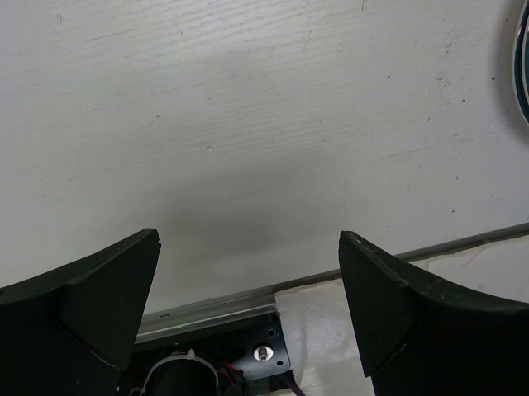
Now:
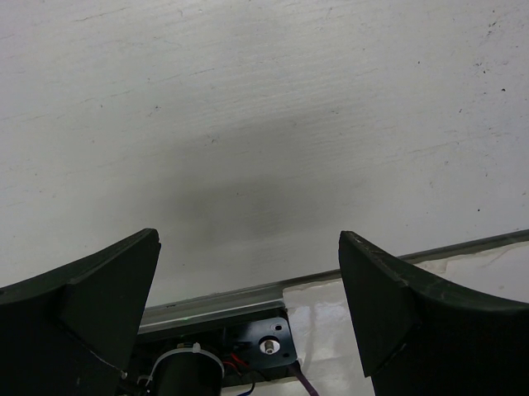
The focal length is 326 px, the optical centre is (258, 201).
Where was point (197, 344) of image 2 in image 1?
[191, 350]
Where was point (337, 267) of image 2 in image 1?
[329, 269]
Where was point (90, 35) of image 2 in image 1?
[100, 52]
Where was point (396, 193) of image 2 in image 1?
[377, 195]
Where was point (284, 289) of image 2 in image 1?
[276, 293]
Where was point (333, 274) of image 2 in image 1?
[323, 276]
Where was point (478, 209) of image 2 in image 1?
[453, 211]
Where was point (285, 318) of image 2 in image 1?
[278, 323]
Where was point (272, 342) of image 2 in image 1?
[265, 349]
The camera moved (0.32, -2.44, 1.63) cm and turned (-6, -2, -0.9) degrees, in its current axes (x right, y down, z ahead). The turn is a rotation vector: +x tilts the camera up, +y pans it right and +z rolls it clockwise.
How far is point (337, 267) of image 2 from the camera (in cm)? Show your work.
Match in image 1: (329, 269)
Lens distortion: small
Corrected for the turn = (329, 269) rotated by (6, 2, 0.9) degrees = (339, 236)
Parallax in y = 236 - 267 = -31 px
Pixels from centre = 236 - 201 = 35 px
Depth = (focal length * move down - pixels from centre * move ahead) / parallax = (326 * (-2.44) - 35 * 1.63) / (-31) = (-795.44 - 57.05) / (-31) = -852.49 / (-31) = 27.5 cm
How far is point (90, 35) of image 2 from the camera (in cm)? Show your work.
Match in image 1: (100, 52)
Lens distortion: small
Corrected for the turn = (100, 52) rotated by (6, 2, 0.9) degrees = (108, 9)
Parallax in y = 9 - 35 = -26 px
Pixels from centre = 9 - 201 = -192 px
Depth = (focal length * move down - pixels from centre * move ahead) / parallax = (326 * (-2.44) - (-192) * 1.63) / (-26) = (-795.44 - (-312.96)) / (-26) = -482.48 / (-26) = 18.6 cm
